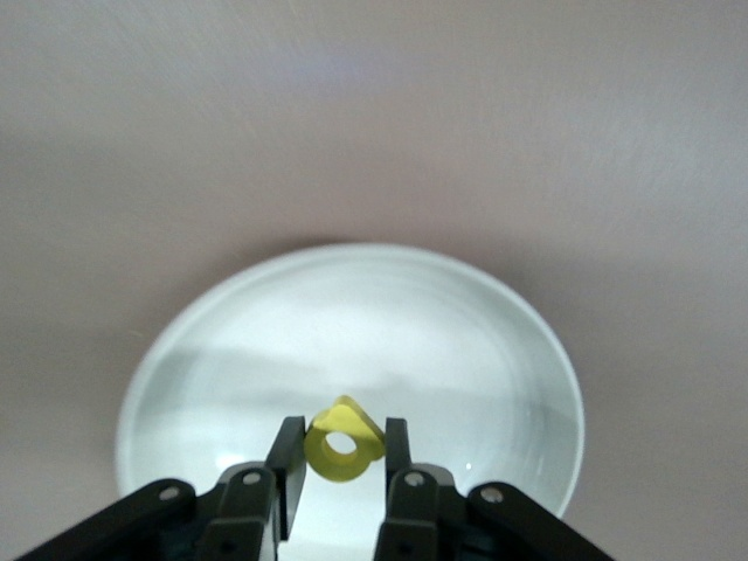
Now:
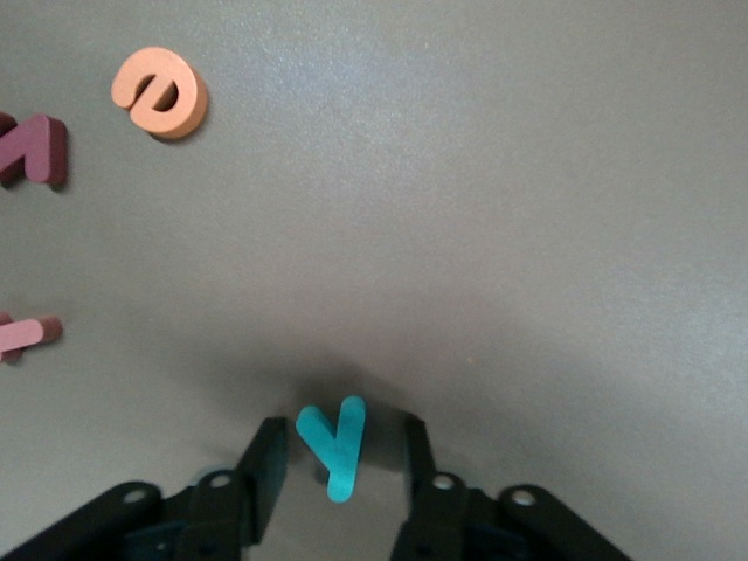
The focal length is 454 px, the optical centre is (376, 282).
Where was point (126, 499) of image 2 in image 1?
on the gripper
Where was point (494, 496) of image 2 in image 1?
on the gripper
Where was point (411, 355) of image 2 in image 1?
out of view
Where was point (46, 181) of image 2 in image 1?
out of view
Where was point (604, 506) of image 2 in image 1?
out of view
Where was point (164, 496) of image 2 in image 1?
on the gripper
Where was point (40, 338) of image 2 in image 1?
out of view
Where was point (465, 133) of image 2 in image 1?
out of view
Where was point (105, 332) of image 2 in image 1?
out of view
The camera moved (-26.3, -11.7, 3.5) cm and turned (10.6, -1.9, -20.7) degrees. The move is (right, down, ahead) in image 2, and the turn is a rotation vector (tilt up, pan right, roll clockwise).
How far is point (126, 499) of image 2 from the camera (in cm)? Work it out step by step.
Match in image 1: it moves with the camera, so can't triangulate
Estimated depth ~ 10.4 cm
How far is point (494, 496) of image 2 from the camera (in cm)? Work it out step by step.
Match in image 1: it moves with the camera, so can't triangulate
Estimated depth ~ 15.9 cm
